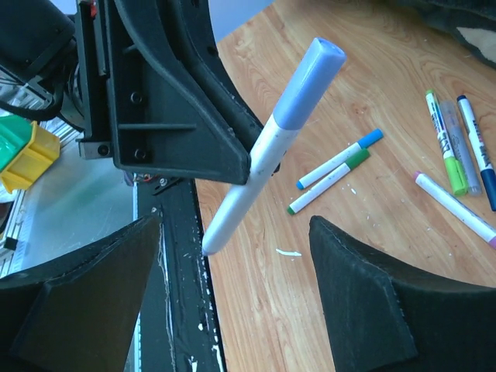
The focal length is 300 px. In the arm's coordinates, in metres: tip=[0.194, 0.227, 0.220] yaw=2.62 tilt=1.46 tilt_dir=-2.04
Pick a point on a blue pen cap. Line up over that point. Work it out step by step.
Blue pen cap: at (376, 135)
Spot straight below the gripper: (232, 223)
Gap right in the picture ≈ 0.084 m
Gap up in the picture ≈ 0.188 m
Picture right, in the arm's axes = (cos(yaw), sin(yaw)) = (cos(2.62), sin(2.62)) = (-0.867, 0.498)
Picture up, in the arm's axes = (-sin(yaw), cos(yaw)) = (-0.498, -0.867)
Move = gap right * picture right + gap up * picture up = 0.084 * (-0.867, 0.498) + 0.188 * (-0.498, -0.867) = (-0.166, -0.121) m
Target = tip + move = (0.194, 0.227) + (-0.166, -0.121) = (0.028, 0.106) m
Distance to move = sqrt((-0.166)^2 + (-0.121)^2) = 0.205 m
Lined up to begin with (within 0.02 m)? 0.205 >= 0.02, so no
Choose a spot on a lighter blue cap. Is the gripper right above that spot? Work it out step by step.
Lighter blue cap: at (322, 61)
Spot straight below the gripper: (232, 223)
Gap right in the picture ≈ 0.063 m
Gap up in the picture ≈ 0.018 m
Picture right, in the arm's axes = (cos(yaw), sin(yaw)) = (cos(2.62), sin(2.62)) = (-0.867, 0.498)
Picture up, in the arm's axes = (-sin(yaw), cos(yaw)) = (-0.498, -0.867)
Move = gap right * picture right + gap up * picture up = 0.063 * (-0.867, 0.498) + 0.018 * (-0.498, -0.867) = (-0.064, 0.016) m
Target = tip + move = (0.194, 0.227) + (-0.064, 0.016) = (0.130, 0.243) m
Distance to move = sqrt((-0.064)^2 + 0.016^2) = 0.066 m
Lined up (within 0.02 m)? 0.066 >= 0.02, so no
